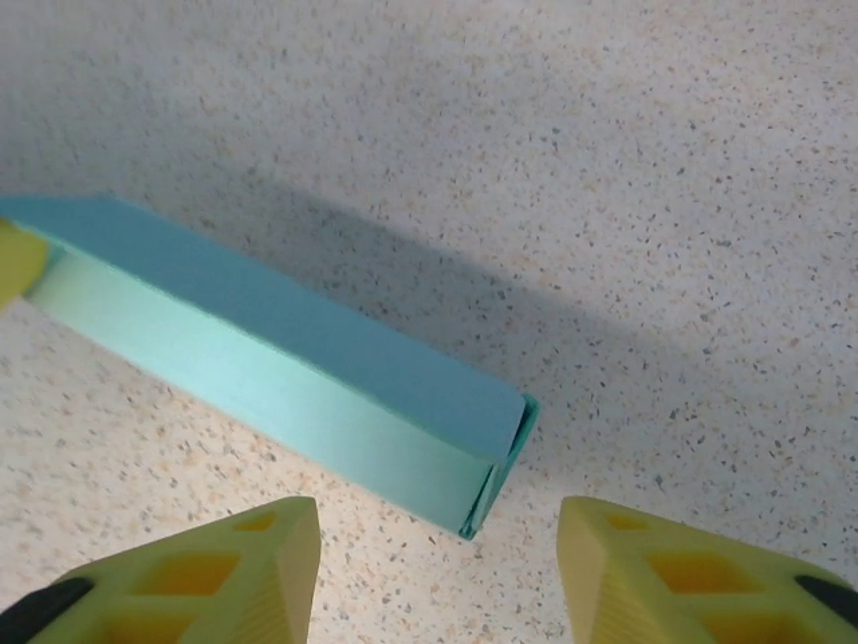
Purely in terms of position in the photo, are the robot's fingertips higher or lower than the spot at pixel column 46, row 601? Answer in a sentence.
The robot's fingertips are higher in the photo.

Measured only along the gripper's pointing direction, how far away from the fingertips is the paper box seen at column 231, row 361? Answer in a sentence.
The approach-axis offset between the TCP and the paper box is 58 mm.

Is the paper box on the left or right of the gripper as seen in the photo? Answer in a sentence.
Horizontally, the paper box is offset from the gripper to the left.

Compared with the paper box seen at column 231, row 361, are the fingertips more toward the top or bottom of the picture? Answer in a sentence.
The fingertips are nearer the bottom of the picture than the paper box seen at column 231, row 361.

